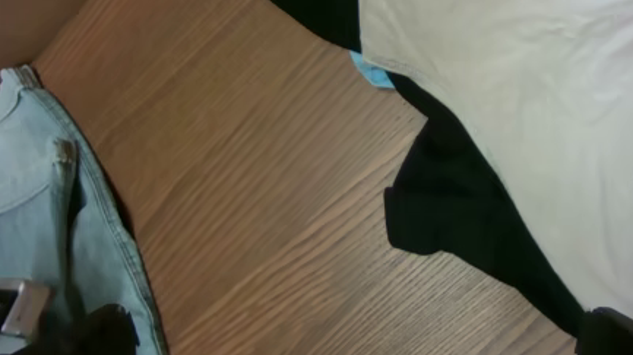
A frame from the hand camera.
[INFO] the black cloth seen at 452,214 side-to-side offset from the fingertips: 2.7 inches to the right
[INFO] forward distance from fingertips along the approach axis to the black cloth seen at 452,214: 8.8 inches
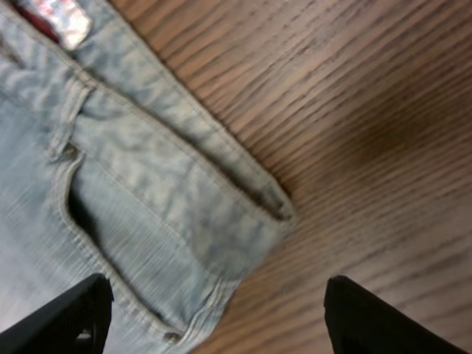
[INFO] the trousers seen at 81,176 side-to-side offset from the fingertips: 2.9 inches to the left
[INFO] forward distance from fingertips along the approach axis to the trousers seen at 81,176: 3.4 inches
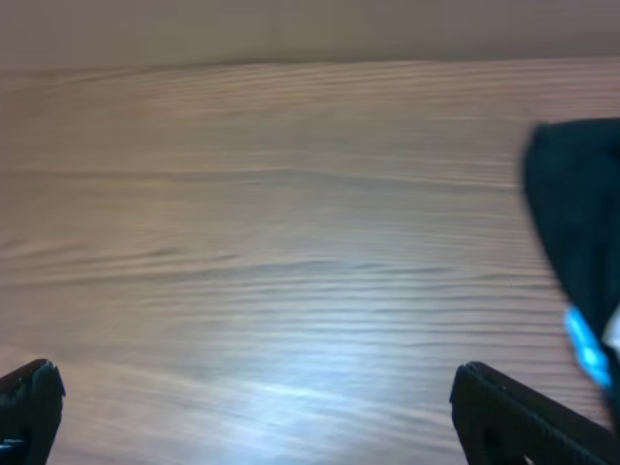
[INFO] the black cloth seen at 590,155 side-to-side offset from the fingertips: 12.3 inches to the right
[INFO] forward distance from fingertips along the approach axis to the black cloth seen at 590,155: 12.4 inches
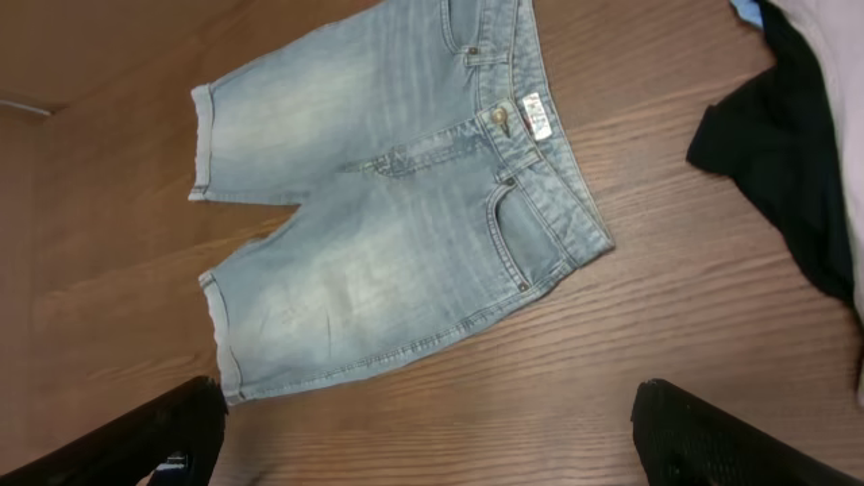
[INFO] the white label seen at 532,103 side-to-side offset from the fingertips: 4.3 inches to the right
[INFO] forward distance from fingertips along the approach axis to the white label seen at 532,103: 16.6 inches
